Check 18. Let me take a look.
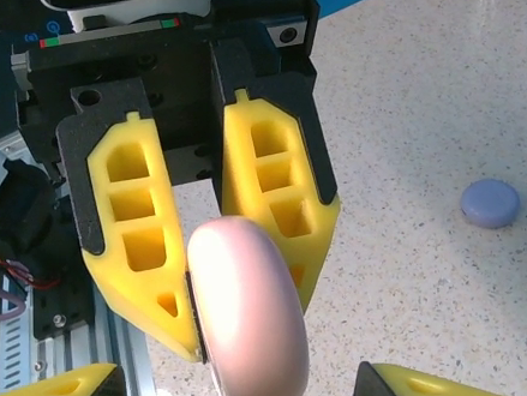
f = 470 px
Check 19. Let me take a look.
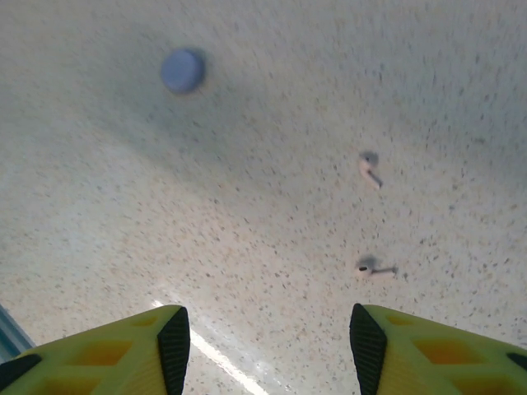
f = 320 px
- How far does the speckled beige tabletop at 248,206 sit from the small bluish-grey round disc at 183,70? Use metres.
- 0.166m
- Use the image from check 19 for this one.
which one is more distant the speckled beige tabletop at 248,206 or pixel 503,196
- the speckled beige tabletop at 248,206
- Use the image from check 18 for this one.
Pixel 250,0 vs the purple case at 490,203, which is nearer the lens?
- pixel 250,0
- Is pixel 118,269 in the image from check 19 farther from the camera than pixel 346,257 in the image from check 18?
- no
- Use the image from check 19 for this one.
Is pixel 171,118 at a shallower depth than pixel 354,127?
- no
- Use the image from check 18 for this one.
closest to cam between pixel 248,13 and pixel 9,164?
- pixel 248,13
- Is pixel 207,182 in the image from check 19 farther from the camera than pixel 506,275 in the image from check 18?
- no
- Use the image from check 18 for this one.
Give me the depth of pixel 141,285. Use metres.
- 0.114m
